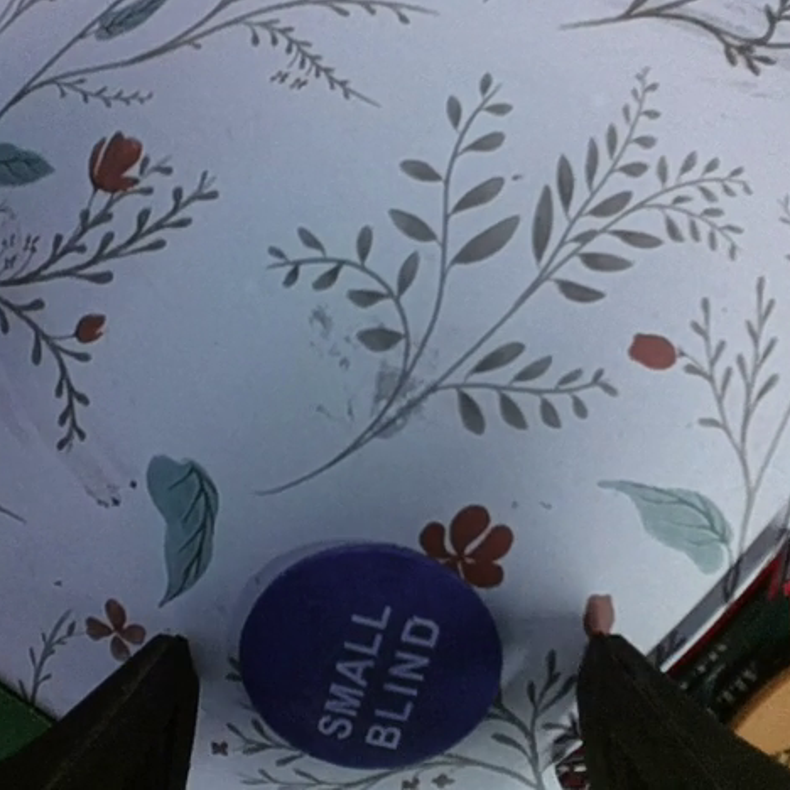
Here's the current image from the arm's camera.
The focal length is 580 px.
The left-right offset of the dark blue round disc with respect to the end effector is 2 mm to the left.
